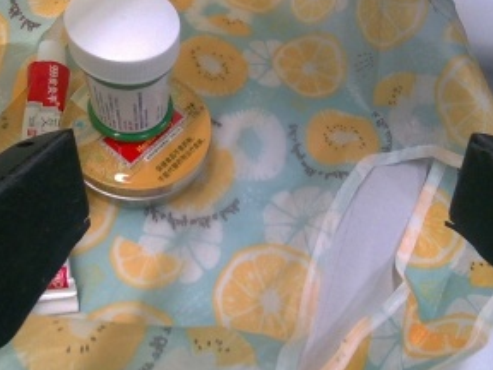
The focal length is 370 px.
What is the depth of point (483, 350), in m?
0.19
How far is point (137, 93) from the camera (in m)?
0.14
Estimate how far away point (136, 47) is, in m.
0.13
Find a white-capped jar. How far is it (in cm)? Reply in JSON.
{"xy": [120, 19], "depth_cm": 13.4}
